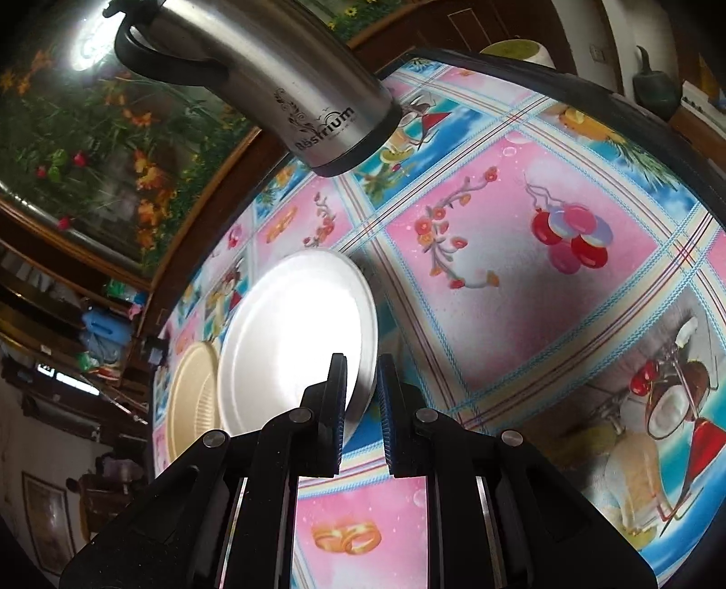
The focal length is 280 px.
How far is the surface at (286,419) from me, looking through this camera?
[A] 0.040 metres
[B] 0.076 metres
B
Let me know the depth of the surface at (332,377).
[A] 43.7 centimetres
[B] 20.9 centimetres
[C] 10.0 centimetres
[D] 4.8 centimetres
C
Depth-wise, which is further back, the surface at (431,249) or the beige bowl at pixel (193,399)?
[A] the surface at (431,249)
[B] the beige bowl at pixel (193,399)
B
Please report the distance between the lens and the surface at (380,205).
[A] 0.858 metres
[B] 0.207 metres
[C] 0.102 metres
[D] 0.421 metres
B
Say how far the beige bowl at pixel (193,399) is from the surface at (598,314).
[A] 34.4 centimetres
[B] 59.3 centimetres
A
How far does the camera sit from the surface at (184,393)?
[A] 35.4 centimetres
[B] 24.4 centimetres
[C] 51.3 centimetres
B
